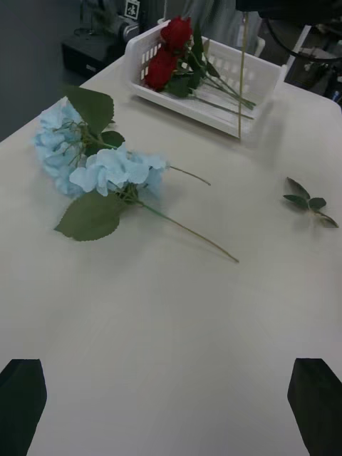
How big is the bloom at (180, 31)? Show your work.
Actual size ≈ 7.2 cm
Edges: (165, 41), (190, 26)
Apparent size = √((190 − 165)² + (41 − 26)²) = 29 px
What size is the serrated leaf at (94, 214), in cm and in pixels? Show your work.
Actual size ≈ 7.8 cm
Edges: (78, 240), (105, 197)
Apparent size = √((105 − 78)² + (240 − 197)²) = 51 px
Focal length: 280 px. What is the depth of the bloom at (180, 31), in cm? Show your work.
Distance = focal length × actual size ÷ apparent size = 280 × 7.2 ÷ 29 = 69.5 cm
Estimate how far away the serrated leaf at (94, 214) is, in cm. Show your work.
Distance = focal length × actual size ÷ apparent size = 280 × 7.8 ÷ 51 = 42.8 cm
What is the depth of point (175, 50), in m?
0.727
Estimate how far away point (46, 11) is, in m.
2.816
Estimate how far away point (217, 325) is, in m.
0.389
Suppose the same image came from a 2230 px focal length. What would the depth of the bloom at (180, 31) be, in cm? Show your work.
Distance = focal length × actual size ÷ apparent size = 2230 × 7.2 ÷ 29 = 553.7 cm
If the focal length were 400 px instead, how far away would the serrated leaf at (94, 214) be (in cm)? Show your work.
Distance = focal length × actual size ÷ apparent size = 400 × 7.8 ÷ 51 = 61.2 cm
